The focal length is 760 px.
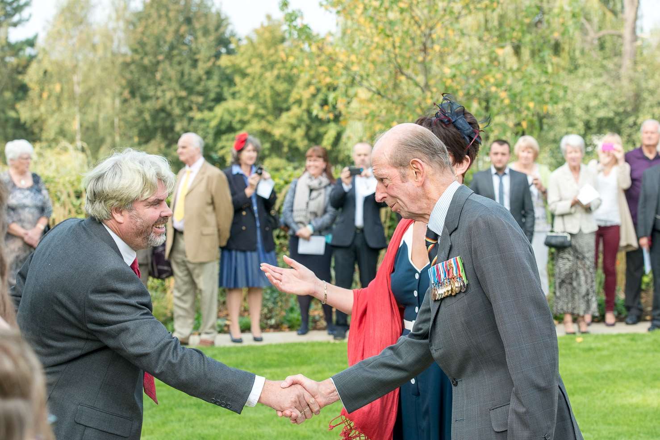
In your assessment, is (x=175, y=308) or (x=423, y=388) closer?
(x=423, y=388)

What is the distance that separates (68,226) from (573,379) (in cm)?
545

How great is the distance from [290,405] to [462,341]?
54.5 inches

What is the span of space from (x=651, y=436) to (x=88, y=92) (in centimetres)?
4689

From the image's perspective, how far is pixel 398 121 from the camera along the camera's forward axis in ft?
38.8

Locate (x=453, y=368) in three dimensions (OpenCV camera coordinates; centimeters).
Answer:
(48, 58, 295)

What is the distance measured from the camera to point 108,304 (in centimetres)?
321

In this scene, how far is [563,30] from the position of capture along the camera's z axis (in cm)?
1173

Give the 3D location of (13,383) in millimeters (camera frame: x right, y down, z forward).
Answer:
(-584, 303, 1401)

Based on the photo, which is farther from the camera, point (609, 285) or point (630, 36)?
point (630, 36)

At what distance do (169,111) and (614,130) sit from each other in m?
25.5

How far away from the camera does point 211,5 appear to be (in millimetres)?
49188

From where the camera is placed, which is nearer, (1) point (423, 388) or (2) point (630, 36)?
(1) point (423, 388)

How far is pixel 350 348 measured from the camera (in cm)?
425

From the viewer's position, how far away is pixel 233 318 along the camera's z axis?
9.51 metres

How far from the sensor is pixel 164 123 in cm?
4450

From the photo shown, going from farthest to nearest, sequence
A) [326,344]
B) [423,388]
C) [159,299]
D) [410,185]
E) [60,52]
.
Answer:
[60,52] > [159,299] > [326,344] > [423,388] > [410,185]

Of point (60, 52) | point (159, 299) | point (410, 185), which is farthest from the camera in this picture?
point (60, 52)

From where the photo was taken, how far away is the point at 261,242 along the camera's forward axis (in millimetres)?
9688

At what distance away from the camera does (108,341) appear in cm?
324

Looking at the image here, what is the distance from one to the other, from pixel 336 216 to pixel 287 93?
31630mm

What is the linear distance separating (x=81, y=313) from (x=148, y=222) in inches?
22.3

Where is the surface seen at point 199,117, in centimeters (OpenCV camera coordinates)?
(-725, -571, 4216)
